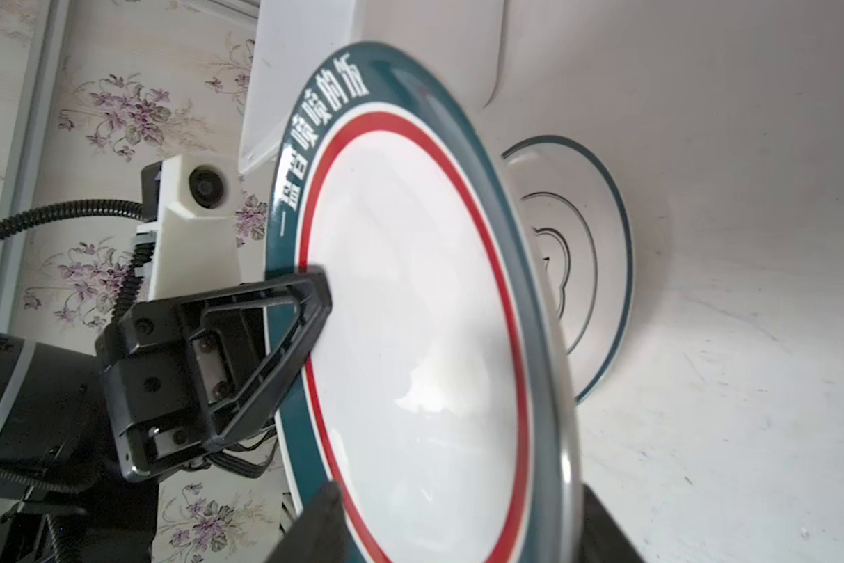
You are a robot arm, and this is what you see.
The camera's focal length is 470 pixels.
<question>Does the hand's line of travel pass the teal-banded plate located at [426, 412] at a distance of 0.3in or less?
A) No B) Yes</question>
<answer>A</answer>
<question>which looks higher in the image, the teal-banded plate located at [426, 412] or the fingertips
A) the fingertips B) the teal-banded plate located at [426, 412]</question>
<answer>B</answer>
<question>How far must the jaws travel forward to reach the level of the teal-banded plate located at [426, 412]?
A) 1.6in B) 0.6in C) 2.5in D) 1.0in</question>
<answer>A</answer>
